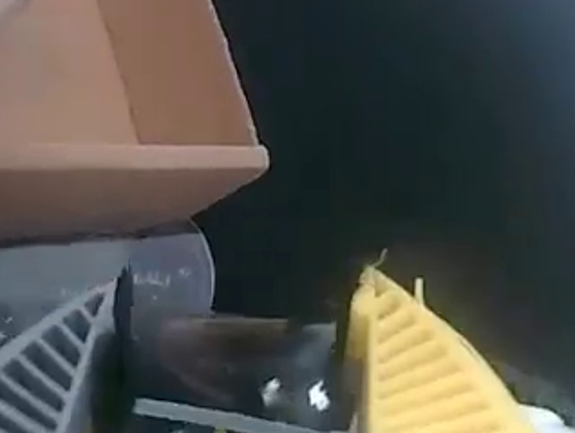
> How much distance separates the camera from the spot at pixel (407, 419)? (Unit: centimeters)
10.2
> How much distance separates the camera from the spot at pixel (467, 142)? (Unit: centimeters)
46.9
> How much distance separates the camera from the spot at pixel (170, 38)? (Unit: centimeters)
27.6
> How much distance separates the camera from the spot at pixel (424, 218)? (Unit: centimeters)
40.2
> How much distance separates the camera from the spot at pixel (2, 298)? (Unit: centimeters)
21.8
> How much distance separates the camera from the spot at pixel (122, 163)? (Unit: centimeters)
20.7
